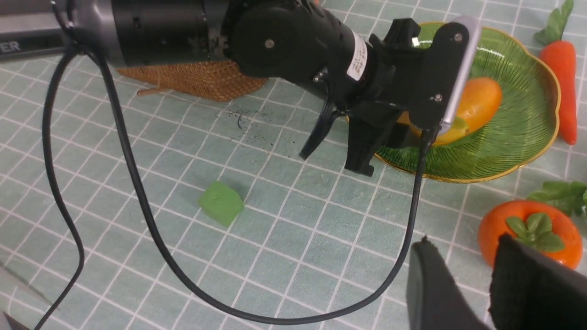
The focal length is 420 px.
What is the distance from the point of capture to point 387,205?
1.584 ft

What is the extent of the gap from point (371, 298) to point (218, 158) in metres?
0.266

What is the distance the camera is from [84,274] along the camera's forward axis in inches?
19.25

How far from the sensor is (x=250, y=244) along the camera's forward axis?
1.575ft

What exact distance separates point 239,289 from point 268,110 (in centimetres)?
25.0

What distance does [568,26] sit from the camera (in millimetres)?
591

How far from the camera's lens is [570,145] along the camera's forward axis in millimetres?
489

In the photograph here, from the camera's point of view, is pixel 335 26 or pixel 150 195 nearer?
pixel 335 26

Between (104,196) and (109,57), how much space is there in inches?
13.24

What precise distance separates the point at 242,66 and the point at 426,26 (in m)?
0.379

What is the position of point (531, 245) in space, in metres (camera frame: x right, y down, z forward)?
(0.210, 0.067, 0.383)

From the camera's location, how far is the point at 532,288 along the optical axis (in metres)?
0.098

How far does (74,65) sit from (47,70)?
0.049m

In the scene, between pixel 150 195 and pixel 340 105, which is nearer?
pixel 340 105

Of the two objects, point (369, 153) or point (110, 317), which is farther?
point (110, 317)

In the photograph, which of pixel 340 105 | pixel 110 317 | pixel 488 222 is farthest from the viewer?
pixel 110 317

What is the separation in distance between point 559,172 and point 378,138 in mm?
252

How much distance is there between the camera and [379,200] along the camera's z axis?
0.487 metres

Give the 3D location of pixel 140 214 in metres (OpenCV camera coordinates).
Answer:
(-0.202, 0.053, 0.521)

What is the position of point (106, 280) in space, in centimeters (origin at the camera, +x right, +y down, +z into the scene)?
(-22.5, 12.5, 48.1)

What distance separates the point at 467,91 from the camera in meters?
0.470

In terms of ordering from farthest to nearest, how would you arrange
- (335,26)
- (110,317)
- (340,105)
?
(110,317) > (340,105) > (335,26)

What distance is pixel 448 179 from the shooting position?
44.9cm
